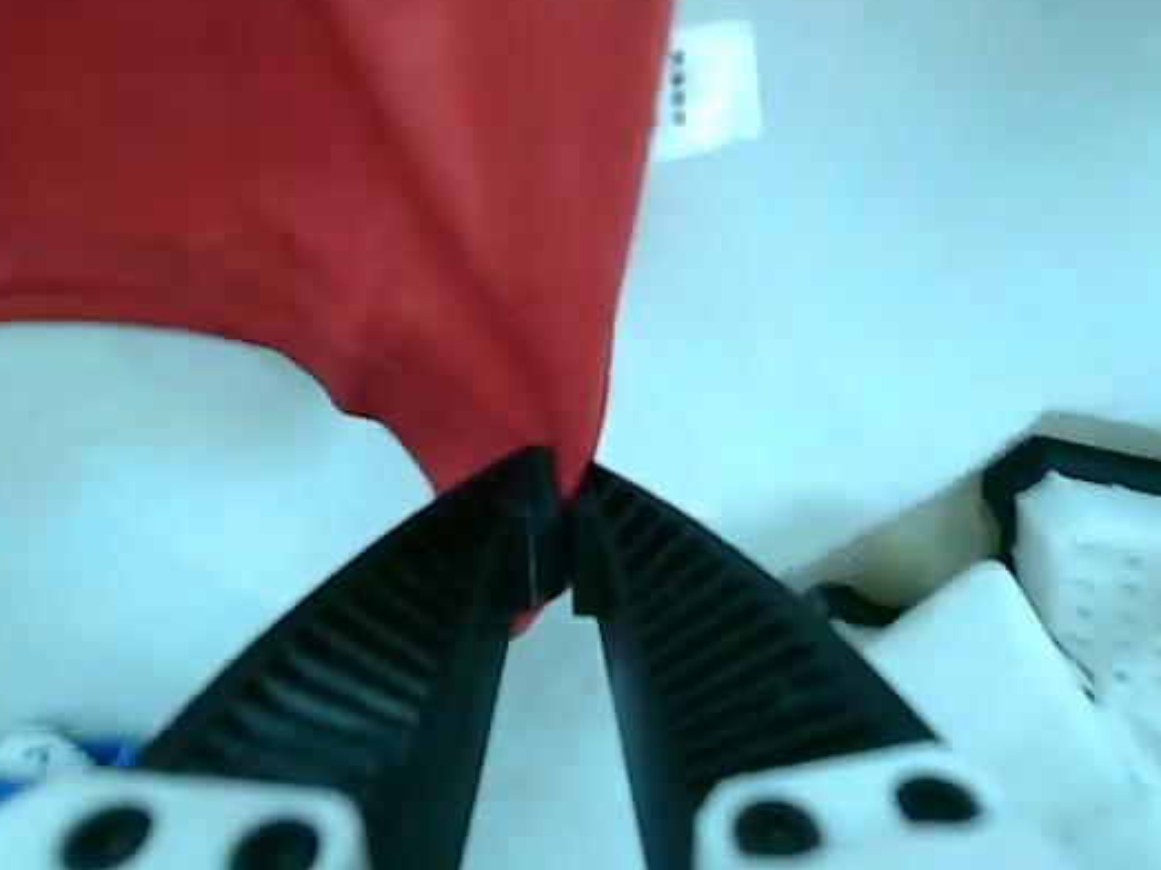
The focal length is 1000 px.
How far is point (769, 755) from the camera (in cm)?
8.3
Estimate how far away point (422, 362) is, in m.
0.153
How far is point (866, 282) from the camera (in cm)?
17.7
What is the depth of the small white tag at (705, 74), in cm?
15.0
